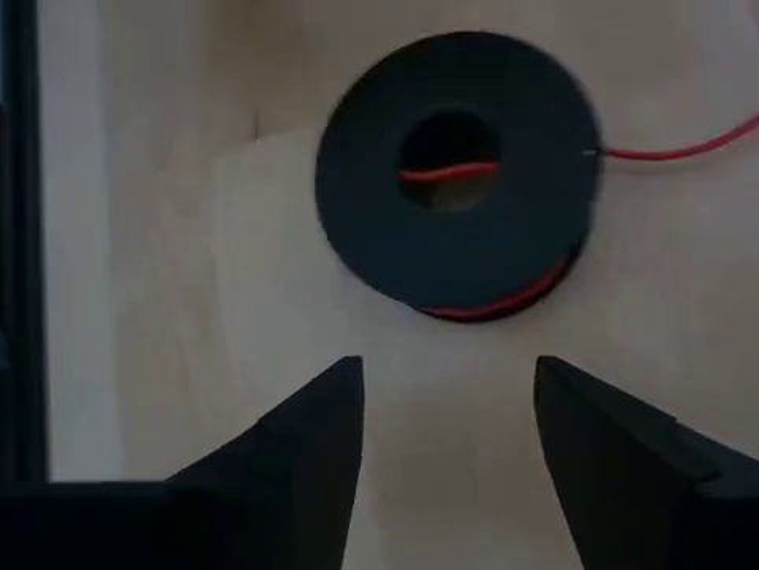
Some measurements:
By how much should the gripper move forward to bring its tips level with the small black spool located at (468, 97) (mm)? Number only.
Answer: 30
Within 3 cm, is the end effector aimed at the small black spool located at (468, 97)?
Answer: no
